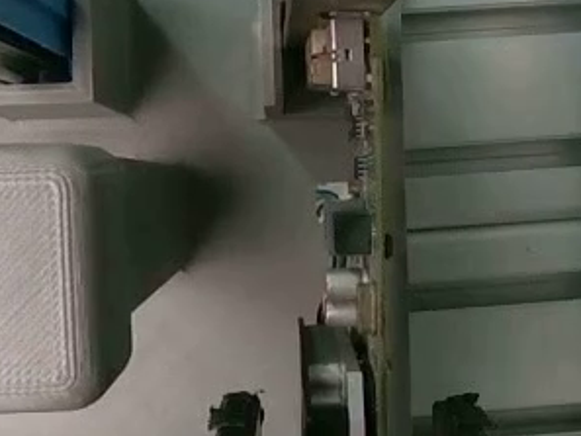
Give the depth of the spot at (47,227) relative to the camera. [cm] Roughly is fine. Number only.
8
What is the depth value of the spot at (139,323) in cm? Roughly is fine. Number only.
22
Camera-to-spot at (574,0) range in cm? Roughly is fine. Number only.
22
